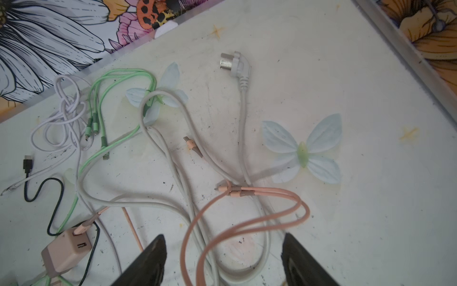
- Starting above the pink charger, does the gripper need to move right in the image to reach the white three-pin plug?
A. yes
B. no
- A
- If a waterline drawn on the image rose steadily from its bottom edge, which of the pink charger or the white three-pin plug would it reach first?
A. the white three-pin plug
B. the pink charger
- B
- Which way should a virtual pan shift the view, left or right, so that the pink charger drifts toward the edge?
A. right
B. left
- A
